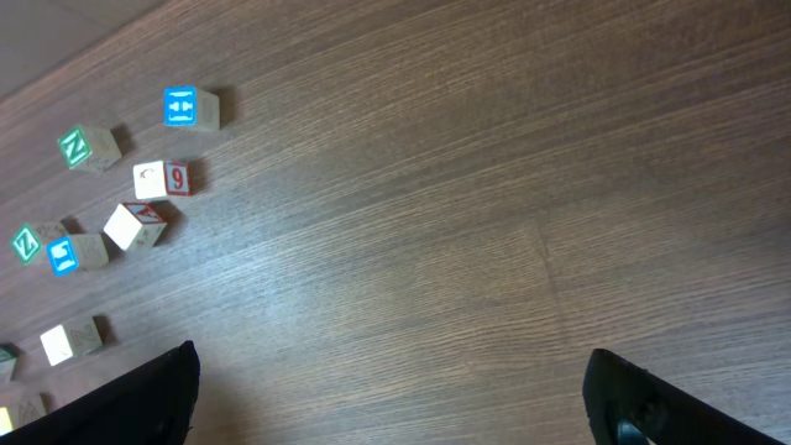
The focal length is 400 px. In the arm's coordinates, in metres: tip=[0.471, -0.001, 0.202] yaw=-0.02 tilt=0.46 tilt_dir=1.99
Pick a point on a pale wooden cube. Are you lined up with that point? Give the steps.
Pale wooden cube: pixel (89, 147)
Spot straight below the gripper: (451, 264)
Offset right in the picture ≈ -0.310 m
Offset up in the picture ≈ 0.095 m
Picture right, in the arm's axes = (cos(yaw), sin(yaw)) = (cos(-0.02), sin(-0.02)) = (1.000, -0.020)
Picture up, in the arm's axes = (-sin(yaw), cos(yaw)) = (0.020, 1.000)
Move = offset right · picture right + offset up · picture up = -0.310 · (1.000, -0.020) + 0.095 · (0.020, 1.000) = (-0.308, 0.101) m
Goal = tip + move = (0.471, -0.001) + (-0.308, 0.101) = (0.163, 0.100) m
Length of the move = √((-0.308)² + 0.101²) = 0.324 m
Lined up (within 0.02 m)? 0.324 ≥ 0.02, so no
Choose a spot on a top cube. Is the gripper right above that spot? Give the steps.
Top cube: pixel (190, 103)
Spot straight below the gripper: (451, 264)
Offset right in the picture ≈ -0.205 m
Offset up in the picture ≈ 0.126 m
Picture right, in the arm's axes = (cos(yaw), sin(yaw)) = (cos(-0.02), sin(-0.02)) = (1.000, -0.020)
Picture up, in the arm's axes = (-sin(yaw), cos(yaw)) = (0.020, 1.000)
Move = offset right · picture right + offset up · picture up = -0.205 · (1.000, -0.020) + 0.126 · (0.020, 1.000) = (-0.202, 0.130) m
Goal = tip + move = (0.471, -0.001) + (-0.202, 0.130) = (0.269, 0.129) m
Length of the move = √((-0.202)² + 0.130²) = 0.240 m
Lined up (within 0.02 m)? 0.240 ≥ 0.02, so no
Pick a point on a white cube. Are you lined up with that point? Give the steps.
White cube: pixel (136, 224)
Spot straight below the gripper: (451, 264)
Offset right in the picture ≈ -0.260 m
Offset up in the picture ≈ 0.029 m
Picture right, in the arm's axes = (cos(yaw), sin(yaw)) = (cos(-0.02), sin(-0.02)) = (1.000, -0.020)
Picture up, in the arm's axes = (-sin(yaw), cos(yaw)) = (0.020, 1.000)
Move = offset right · picture right + offset up · picture up = -0.260 · (1.000, -0.020) + 0.029 · (0.020, 1.000) = (-0.259, 0.034) m
Goal = tip + move = (0.471, -0.001) + (-0.259, 0.034) = (0.212, 0.033) m
Length of the move = √((-0.259)² + 0.034²) = 0.261 m
Lined up (within 0.02 m)? 0.261 ≥ 0.02, so no
